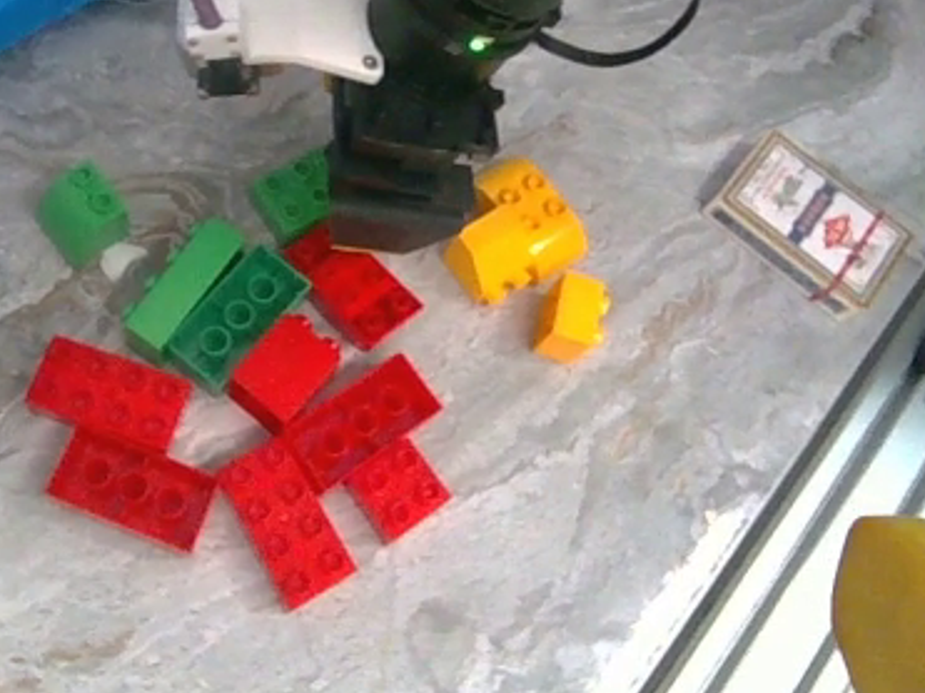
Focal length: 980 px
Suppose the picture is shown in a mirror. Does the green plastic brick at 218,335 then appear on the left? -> No.
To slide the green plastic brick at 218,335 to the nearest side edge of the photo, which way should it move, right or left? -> Left.
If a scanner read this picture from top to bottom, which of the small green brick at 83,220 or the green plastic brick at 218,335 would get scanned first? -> The small green brick.
